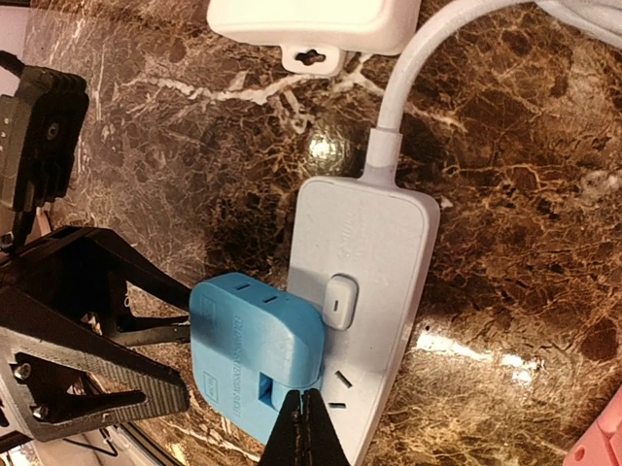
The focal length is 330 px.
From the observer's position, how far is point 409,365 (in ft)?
0.409

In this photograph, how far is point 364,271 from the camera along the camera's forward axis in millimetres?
98

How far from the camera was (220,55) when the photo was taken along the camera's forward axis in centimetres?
15.1

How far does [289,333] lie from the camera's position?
9.9 centimetres

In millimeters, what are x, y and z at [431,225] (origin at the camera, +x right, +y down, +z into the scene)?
(37, -2, 90)

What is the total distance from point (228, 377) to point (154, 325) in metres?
0.061

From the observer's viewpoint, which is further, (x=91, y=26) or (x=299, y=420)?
(x=91, y=26)

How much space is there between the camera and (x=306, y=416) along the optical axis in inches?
2.96

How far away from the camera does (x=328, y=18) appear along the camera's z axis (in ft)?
0.285

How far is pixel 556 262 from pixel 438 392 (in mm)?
70

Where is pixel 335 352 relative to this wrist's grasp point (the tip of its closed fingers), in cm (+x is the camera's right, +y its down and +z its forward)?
(1.1, -1.1, 1.6)

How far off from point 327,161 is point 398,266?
57mm

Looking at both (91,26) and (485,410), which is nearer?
(485,410)

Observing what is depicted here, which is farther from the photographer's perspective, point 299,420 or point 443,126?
point 443,126

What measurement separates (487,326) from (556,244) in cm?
3.9

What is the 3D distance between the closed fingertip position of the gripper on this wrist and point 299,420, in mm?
20

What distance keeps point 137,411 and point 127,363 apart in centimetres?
2.1

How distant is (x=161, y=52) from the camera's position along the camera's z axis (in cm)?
17.7

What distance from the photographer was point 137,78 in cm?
19.6

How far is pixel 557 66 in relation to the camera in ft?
0.250

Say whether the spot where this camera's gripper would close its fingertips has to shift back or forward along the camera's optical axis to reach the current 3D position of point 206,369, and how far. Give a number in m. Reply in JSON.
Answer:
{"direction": "forward", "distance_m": 0.036}

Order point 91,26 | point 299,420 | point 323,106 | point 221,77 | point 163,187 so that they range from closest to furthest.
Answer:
point 299,420, point 323,106, point 221,77, point 163,187, point 91,26

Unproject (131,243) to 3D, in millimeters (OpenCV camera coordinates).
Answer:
(-129, 7, 230)

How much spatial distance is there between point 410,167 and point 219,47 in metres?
0.116

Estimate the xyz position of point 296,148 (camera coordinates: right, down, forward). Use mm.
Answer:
(-2, -36, 136)

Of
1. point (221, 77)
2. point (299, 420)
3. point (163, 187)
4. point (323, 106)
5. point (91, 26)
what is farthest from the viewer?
point (91, 26)

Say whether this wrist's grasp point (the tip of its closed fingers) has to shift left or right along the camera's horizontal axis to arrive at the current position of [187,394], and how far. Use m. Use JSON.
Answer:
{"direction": "left", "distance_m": 0.039}
